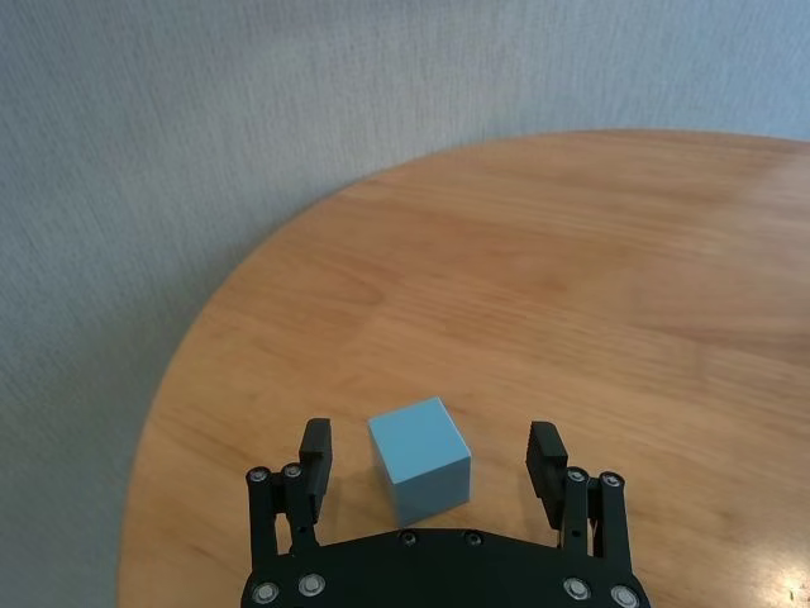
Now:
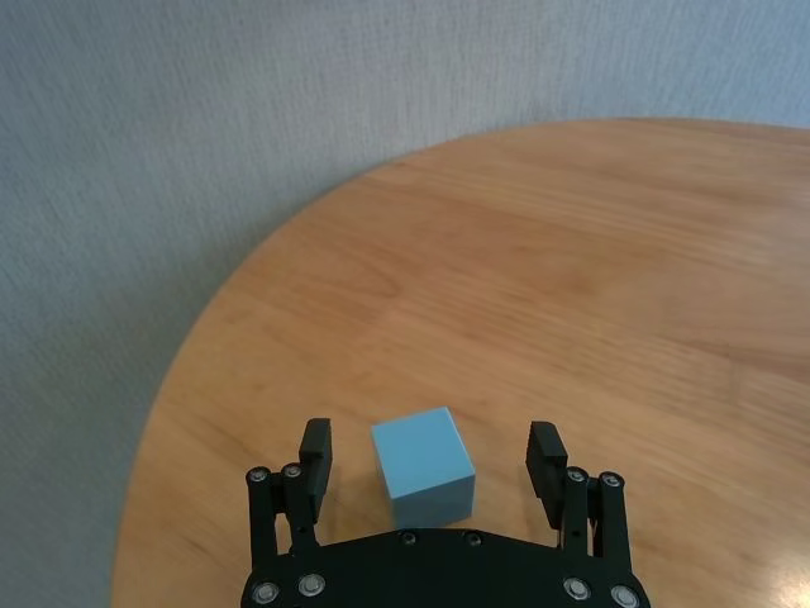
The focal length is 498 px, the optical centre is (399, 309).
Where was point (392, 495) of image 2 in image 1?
[395, 481]
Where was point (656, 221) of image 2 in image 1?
[616, 221]
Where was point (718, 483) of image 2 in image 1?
[694, 451]
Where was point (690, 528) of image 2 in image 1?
[673, 494]
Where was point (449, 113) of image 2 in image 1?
[416, 132]
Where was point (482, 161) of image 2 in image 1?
[450, 175]
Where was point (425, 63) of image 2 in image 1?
[391, 86]
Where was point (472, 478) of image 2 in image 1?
[468, 460]
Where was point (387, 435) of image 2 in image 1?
[384, 426]
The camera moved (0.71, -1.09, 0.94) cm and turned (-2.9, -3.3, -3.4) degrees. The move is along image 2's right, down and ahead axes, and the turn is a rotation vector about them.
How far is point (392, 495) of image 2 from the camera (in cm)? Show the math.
In image 1: (395, 481)
Lens distortion: small
Without the rotation = (395, 481) rotated by (2.9, 3.3, 3.4) degrees = (414, 454)
Shift in y = 454 − 495 = -41 px
Pixels from centre = 454 − 309 = 145 px
Depth = (focal length × move down − pixels from centre × move ahead) / shift = (498 × (-1.09) − 145 × 0.94) / (-41) = (-542.82 − 136.3) / (-41) = -679.12 / (-41) = 16.6 cm
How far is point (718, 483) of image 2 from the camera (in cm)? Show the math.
In image 1: (694, 451)
Lens distortion: small
Without the rotation = (694, 451) rotated by (2.9, 3.3, 3.4) degrees = (721, 447)
Shift in y = 447 − 483 = -36 px
Pixels from centre = 447 − 309 = 138 px
Depth = (focal length × move down − pixels from centre × move ahead) / shift = (498 × (-1.09) − 138 × 0.94) / (-36) = (-542.82 − 129.72) / (-36) = -672.54 / (-36) = 18.7 cm
